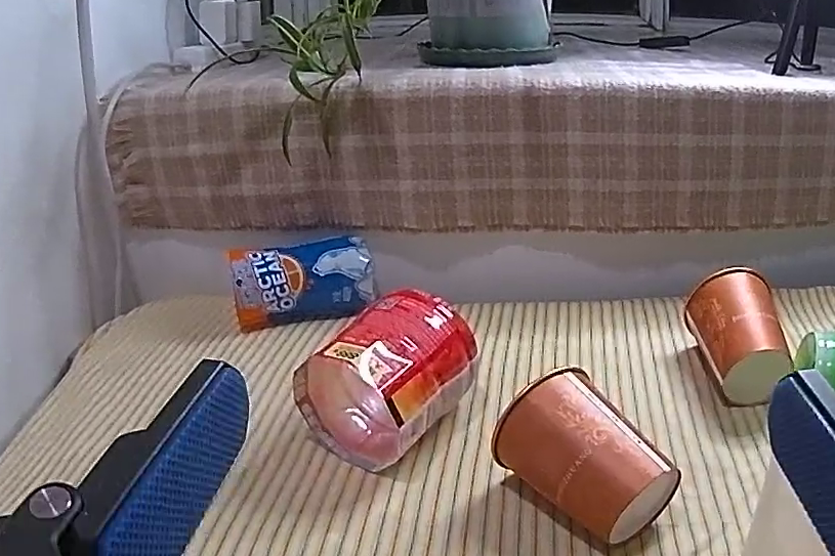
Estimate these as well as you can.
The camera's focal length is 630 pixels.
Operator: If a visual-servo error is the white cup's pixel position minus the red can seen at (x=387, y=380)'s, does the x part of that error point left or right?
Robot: right
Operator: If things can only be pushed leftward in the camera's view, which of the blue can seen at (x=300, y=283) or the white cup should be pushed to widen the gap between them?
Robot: the blue can
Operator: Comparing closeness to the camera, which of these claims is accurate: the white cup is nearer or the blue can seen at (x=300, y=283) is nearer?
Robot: the white cup is nearer
